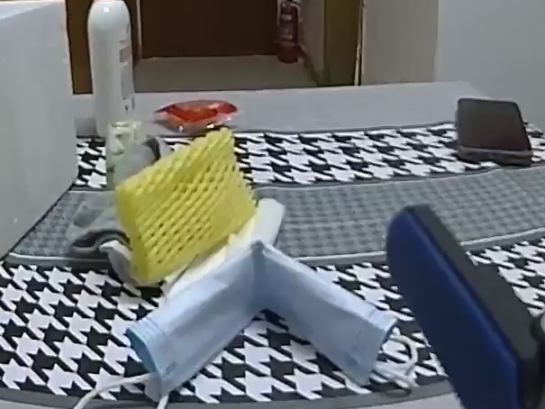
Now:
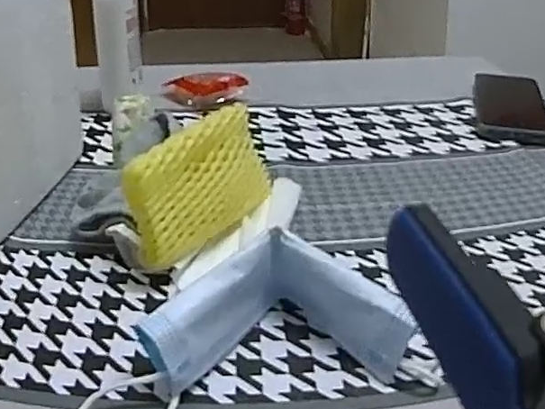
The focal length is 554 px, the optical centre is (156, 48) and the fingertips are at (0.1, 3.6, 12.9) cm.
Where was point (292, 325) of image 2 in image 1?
[275, 333]
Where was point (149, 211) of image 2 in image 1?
[140, 227]
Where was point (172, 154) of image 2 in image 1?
[161, 175]
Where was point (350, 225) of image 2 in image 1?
[331, 242]
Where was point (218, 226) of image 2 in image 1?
[205, 243]
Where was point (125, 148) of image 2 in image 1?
[118, 170]
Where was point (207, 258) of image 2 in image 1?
[195, 271]
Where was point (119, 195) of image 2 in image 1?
[112, 214]
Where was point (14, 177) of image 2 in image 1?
[13, 196]
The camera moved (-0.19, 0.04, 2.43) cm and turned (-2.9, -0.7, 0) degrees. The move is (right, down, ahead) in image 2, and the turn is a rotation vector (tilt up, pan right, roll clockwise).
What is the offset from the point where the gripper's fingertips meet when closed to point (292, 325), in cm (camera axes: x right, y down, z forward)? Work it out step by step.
Match in image 1: (275, 333)
Lens distortion: too large to triangulate
Estimated depth ≈ 25.2 cm
Right of the camera ≈ 7.0 cm
Down from the camera ≈ 14.2 cm
From the fingertips = (right, down, depth) − fingertips = (7.0, 14.2, 25.2) − (0.1, 3.6, 12.9) = (6.9, 10.6, 12.3) cm
Between the fingers? no
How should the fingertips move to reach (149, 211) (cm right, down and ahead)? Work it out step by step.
Match in image 1: (140, 227)
Lens distortion: too large to triangulate
Estimated depth ≈ 28.5 cm
Right of the camera ≈ -0.4 cm
Down from the camera ≈ 8.7 cm
From the fingertips = (right, down, depth) − fingertips = (-0.4, 8.7, 28.5) − (0.1, 3.6, 12.9) = (-0.5, 5.1, 15.6) cm
Between the fingers? no
